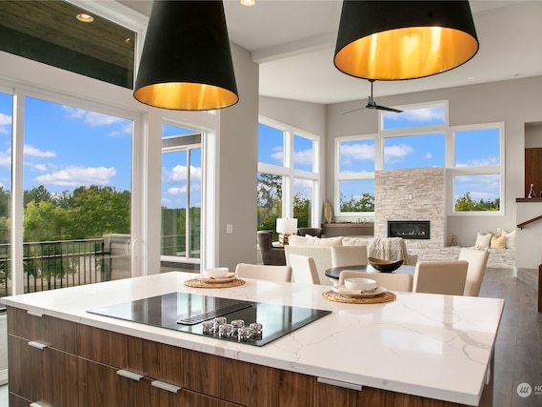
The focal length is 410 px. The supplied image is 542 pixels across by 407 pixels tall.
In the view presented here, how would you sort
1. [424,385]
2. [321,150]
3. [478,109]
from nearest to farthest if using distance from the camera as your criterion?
[424,385], [478,109], [321,150]

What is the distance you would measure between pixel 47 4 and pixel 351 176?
935cm

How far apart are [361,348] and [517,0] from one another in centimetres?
504

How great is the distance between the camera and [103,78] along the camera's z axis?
3885mm

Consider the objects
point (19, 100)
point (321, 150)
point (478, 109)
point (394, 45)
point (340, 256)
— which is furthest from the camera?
point (321, 150)

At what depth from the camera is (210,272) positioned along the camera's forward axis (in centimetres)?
243

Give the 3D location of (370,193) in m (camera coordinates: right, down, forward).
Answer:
(2.82, -0.30, 11.64)

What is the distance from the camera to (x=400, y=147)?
36.3 ft

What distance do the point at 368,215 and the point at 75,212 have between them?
9.12 m

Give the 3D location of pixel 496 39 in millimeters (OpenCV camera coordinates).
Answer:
(3725, -2703, 6703)

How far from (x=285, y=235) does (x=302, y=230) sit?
159 centimetres

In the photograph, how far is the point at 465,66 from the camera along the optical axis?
27.0 ft

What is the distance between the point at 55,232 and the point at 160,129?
147cm

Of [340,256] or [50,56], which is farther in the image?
[340,256]

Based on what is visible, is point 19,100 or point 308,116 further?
point 308,116

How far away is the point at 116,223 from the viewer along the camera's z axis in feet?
13.3

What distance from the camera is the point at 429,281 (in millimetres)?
3020

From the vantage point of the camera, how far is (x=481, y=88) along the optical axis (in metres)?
9.76

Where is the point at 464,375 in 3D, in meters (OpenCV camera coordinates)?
(0.49, 0.44, 1.04)

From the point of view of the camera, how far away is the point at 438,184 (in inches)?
391

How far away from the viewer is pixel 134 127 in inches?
166

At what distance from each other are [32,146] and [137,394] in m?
2.60

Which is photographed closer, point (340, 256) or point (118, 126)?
point (118, 126)
